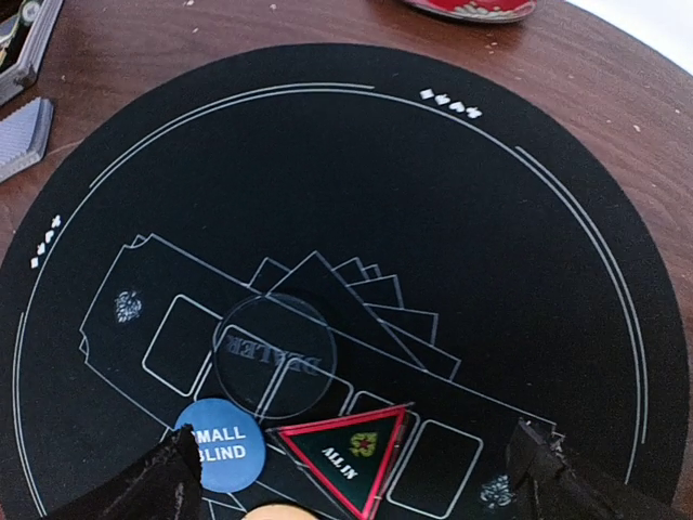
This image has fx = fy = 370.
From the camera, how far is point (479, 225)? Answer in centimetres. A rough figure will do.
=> I'd estimate 19 cm.
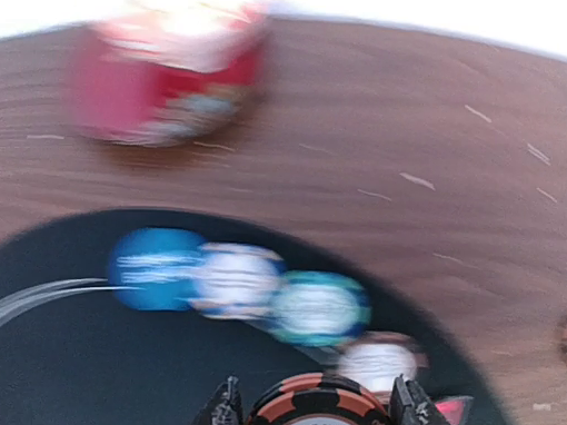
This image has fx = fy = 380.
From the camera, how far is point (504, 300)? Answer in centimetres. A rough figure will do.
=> I'd estimate 20 cm.
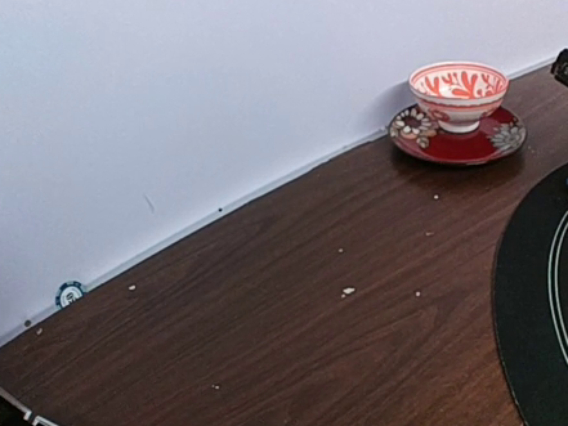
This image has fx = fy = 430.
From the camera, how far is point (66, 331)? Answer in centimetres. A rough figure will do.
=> I'd estimate 38 cm.
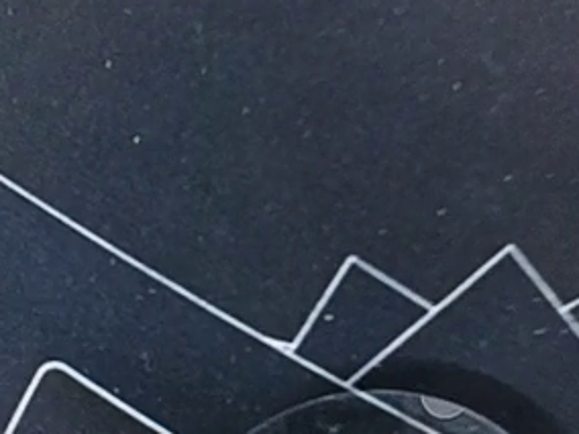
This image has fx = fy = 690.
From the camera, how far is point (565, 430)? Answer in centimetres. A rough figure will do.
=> I'd estimate 10 cm.
